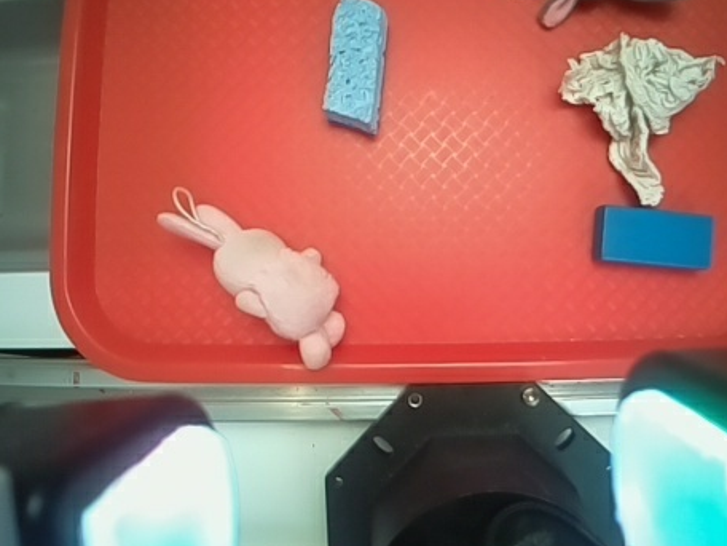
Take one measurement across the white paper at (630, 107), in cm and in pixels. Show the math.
Actual size ≈ 6.2 cm
Edges: (562, 77), (668, 125)
Apparent size = √((668 − 562)² + (125 − 77)²) = 116 px
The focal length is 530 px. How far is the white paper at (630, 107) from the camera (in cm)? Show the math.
Distance from the camera = focal length × actual size / apparent size = 530 × 6.2 / 116 = 28.3 cm
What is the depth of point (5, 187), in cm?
28.9
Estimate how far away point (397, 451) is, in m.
0.26
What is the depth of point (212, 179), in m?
0.29
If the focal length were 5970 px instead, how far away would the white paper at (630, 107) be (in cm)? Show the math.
Distance from the camera = focal length × actual size / apparent size = 5970 × 6.2 / 116 = 319.1 cm
